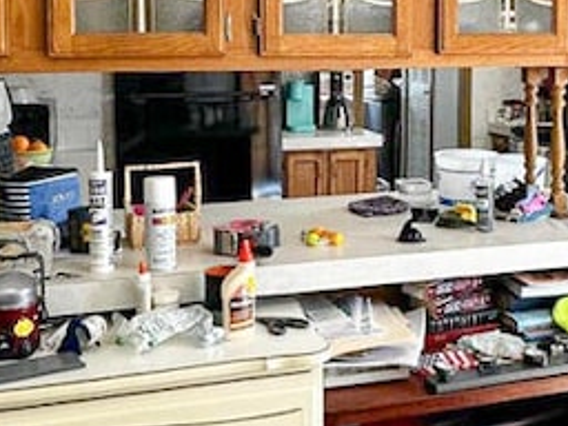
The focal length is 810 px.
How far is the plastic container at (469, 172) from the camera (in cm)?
247.5
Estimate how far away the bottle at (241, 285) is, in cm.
174.4
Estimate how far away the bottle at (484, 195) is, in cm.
234.6
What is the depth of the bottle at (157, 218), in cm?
185.7
